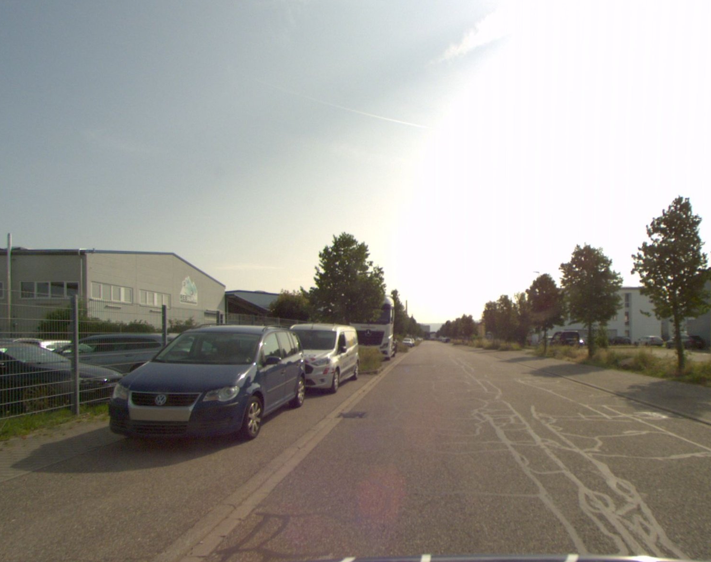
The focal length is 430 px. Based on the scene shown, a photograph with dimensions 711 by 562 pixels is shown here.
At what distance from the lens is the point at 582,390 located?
38.4 ft

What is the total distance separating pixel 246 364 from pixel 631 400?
9.00 m

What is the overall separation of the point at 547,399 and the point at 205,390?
805 cm

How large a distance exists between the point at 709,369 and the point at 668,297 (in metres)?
2.63

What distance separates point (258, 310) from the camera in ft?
200

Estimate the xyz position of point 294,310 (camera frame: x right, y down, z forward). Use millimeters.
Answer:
(-3333, 1875, 26911)

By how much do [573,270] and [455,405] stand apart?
47.9 feet

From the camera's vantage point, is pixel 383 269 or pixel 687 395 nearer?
pixel 687 395

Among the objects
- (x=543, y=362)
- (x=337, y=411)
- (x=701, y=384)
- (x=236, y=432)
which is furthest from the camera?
(x=543, y=362)

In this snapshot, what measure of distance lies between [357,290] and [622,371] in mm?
10912

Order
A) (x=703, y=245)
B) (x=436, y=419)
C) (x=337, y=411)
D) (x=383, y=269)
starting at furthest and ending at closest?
(x=383, y=269), (x=703, y=245), (x=337, y=411), (x=436, y=419)

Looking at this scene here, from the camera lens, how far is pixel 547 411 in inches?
334

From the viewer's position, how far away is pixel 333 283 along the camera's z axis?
712 inches

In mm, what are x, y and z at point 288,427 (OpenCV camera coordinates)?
(-1124, 2604, 7719)

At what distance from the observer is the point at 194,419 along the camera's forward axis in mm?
5527

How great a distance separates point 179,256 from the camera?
143ft

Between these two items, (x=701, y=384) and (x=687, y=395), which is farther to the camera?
(x=701, y=384)

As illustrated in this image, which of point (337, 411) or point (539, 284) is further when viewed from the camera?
point (539, 284)

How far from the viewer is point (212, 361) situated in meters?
8.07

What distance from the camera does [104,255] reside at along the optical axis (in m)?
34.4

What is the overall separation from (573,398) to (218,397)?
868cm

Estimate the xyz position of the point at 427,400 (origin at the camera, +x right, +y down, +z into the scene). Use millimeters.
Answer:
(1877, 3010, 10522)

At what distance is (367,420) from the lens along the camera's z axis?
834 centimetres
